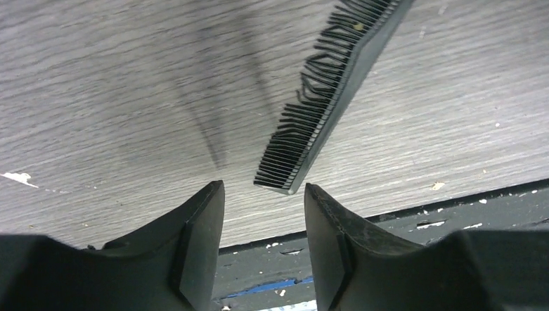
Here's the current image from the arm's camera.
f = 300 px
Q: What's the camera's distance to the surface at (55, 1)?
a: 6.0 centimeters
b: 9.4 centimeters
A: b: 9.4 centimeters
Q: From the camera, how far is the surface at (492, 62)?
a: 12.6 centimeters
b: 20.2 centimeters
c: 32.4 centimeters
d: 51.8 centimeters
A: a: 12.6 centimeters
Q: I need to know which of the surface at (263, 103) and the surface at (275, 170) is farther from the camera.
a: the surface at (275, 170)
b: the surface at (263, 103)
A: a: the surface at (275, 170)
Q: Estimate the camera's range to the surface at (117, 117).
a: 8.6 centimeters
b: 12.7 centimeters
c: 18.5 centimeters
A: b: 12.7 centimeters
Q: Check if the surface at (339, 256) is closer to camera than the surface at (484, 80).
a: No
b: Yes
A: b: Yes
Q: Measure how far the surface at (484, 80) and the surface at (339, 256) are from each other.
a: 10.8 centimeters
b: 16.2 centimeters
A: a: 10.8 centimeters
